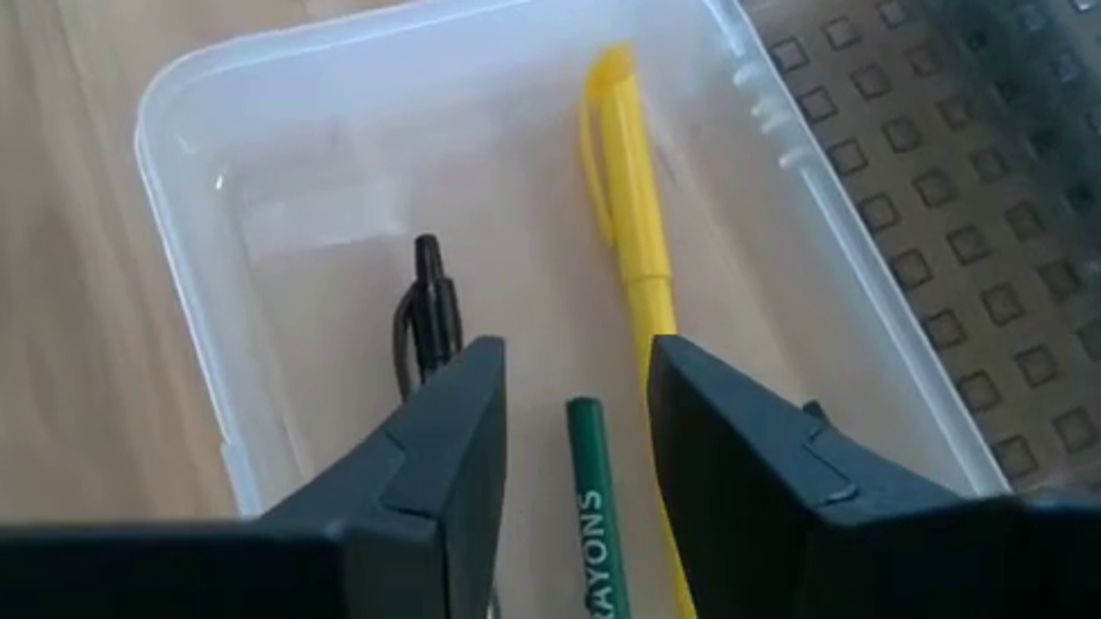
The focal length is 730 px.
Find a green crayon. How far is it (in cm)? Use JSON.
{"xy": [591, 504], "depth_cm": 15.4}
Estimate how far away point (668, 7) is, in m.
0.178
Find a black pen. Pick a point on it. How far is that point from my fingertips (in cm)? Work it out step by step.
Where the fingertips would meet: at (578, 362), depth ≈ 10.9 cm
Black pen: at (428, 308), depth ≈ 16.0 cm
Forward = object depth - fingertip depth = 16.0 - 10.9 = 5.1 cm
Right of the fingertips ≈ -2.8 cm
Down from the fingertips ≈ -0.3 cm
Straight-line distance = √(forward² + right² + down²) = √(5.1² + (-2.8)² + (-0.3)²) = 5.8 cm
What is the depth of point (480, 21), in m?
0.164
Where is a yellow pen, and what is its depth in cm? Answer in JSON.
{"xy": [631, 236], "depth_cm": 17.5}
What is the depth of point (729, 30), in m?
0.172
